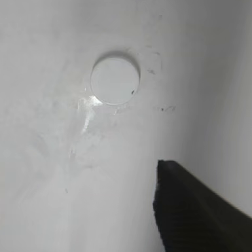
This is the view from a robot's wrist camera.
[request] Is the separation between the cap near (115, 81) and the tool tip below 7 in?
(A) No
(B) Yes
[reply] (B)
